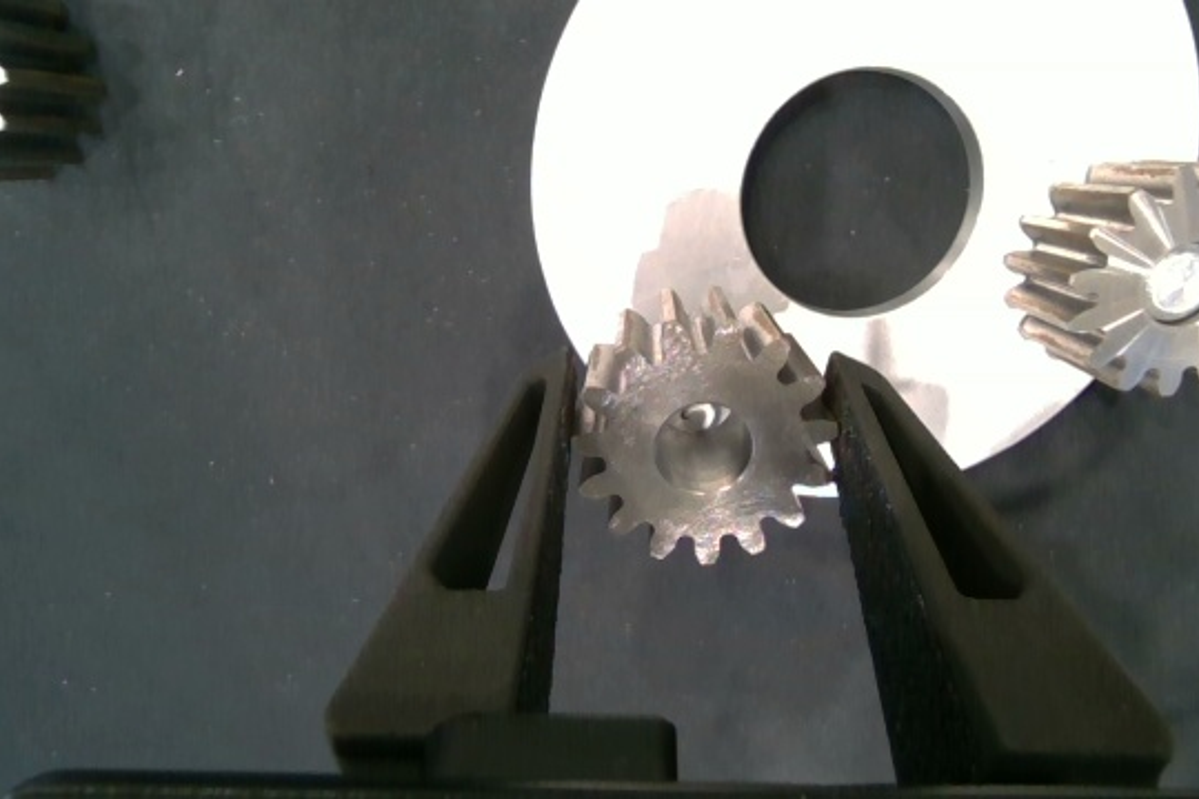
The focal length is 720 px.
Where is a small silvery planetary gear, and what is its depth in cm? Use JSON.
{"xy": [1153, 267], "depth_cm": 12.6}
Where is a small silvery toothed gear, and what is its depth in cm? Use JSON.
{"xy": [12, 92], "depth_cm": 13.4}
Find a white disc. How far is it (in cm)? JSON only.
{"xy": [1064, 78], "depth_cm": 14.2}
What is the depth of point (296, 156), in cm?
15.5
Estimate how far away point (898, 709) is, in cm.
8.7
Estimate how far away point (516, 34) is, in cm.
14.7
